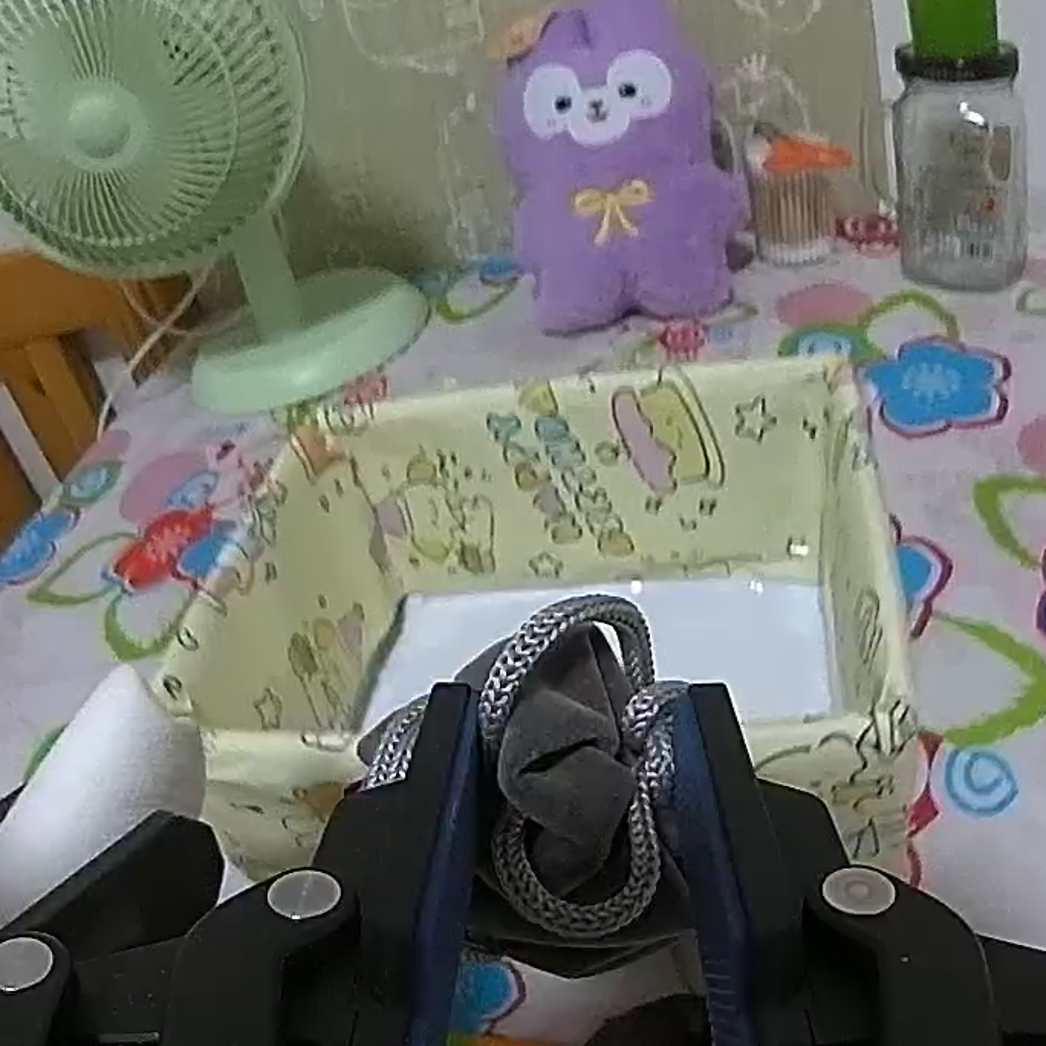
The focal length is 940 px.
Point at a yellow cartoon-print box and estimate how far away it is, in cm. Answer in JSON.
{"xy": [739, 467], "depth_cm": 32.0}
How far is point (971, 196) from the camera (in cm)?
47.9
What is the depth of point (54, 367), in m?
0.77
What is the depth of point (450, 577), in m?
0.37
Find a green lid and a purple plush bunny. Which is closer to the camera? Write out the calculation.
Green lid: at (951, 3), depth ~ 42.8 cm
Purple plush bunny: at (629, 211), depth ~ 52.8 cm
Comparison: 42.8 < 52.8
Closer to the camera: green lid
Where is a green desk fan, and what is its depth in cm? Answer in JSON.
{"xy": [127, 60], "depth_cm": 40.4}
